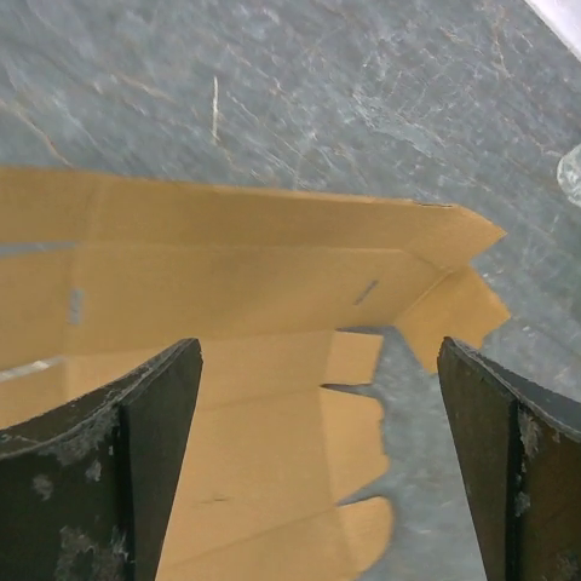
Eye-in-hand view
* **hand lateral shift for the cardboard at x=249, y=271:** Left 0.038 m
